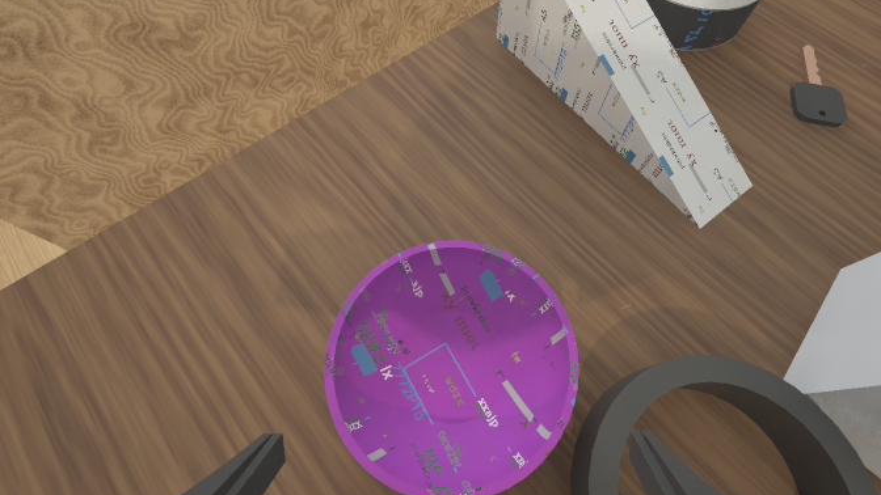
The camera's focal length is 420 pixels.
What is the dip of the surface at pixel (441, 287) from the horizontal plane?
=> 37 degrees.
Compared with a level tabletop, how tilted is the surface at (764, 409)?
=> 90 degrees.
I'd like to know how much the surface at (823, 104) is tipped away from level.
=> 1 degree.
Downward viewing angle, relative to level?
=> 67 degrees.
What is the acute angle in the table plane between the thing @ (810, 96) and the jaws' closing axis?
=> 78 degrees.
